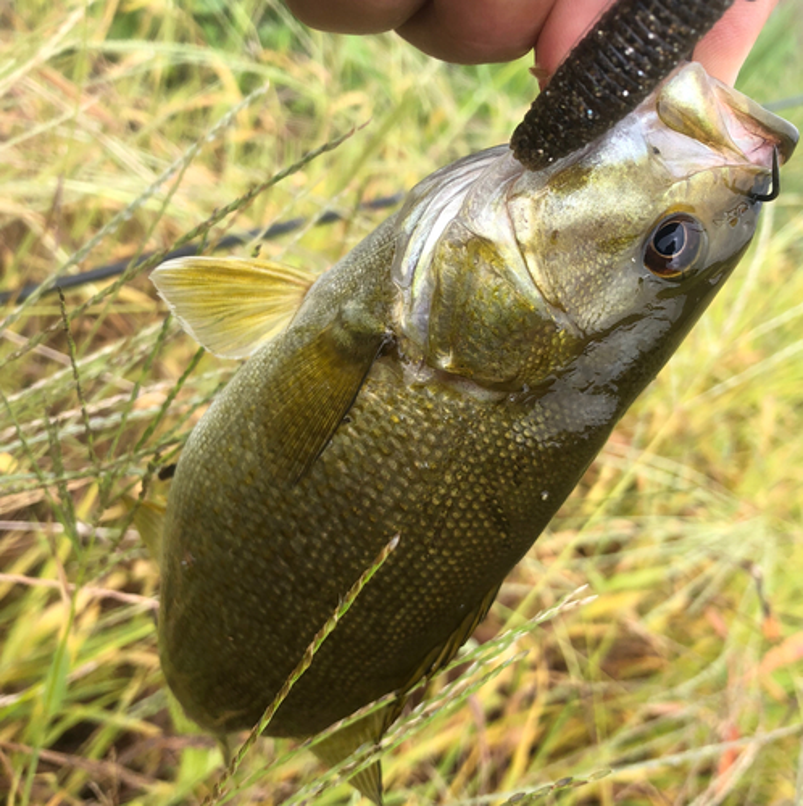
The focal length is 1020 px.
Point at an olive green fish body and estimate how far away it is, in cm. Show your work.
Location: (439, 407)
Edges: (174, 690), (736, 97)
Apparent size = √((736 - 174)² + (690 - 97)²) = 817 px
Real size ≈ 14.0 cm
Depth = focal length × real size / apparent size = 1020 × 14.0 / 817 = 17.5 cm
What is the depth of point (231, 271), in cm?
18.5
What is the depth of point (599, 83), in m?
0.150
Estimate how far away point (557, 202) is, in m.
0.168
